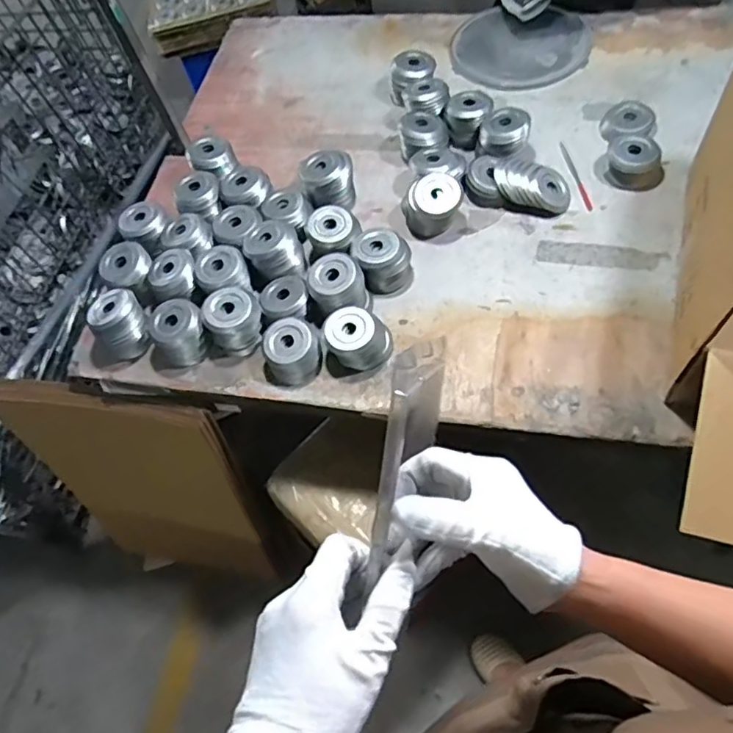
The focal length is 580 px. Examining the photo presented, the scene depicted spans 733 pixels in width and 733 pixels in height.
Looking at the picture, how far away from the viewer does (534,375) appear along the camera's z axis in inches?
35.06

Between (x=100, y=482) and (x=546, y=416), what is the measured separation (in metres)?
1.056

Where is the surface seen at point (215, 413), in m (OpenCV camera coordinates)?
(-0.265, 0.082, 1.012)

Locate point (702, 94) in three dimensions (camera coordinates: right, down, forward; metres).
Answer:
(0.683, -0.553, 1.173)

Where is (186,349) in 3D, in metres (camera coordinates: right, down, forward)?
(-0.308, -0.029, 0.983)

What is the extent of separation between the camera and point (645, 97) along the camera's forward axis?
1.236m

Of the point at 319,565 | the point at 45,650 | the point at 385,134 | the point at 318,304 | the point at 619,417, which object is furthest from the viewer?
the point at 45,650

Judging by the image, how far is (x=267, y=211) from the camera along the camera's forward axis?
107.7 centimetres

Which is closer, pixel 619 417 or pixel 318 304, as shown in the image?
pixel 619 417

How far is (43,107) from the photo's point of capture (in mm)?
1630

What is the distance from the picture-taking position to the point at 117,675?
1.529 meters

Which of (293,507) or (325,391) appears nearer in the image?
(325,391)

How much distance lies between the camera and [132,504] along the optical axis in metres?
1.424

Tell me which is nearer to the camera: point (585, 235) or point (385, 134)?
point (585, 235)

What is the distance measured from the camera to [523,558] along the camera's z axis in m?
0.325

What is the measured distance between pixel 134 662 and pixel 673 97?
1886mm

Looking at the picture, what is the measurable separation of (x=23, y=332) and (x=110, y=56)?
2.906ft

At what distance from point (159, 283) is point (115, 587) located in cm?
103.9

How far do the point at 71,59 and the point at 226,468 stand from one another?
1.309m

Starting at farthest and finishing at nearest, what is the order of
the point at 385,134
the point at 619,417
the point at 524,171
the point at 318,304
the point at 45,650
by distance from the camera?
the point at 45,650 > the point at 385,134 > the point at 524,171 > the point at 318,304 > the point at 619,417

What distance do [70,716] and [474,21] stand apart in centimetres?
206.7

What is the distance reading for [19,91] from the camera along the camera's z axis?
1627 mm

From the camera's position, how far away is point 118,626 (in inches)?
62.48
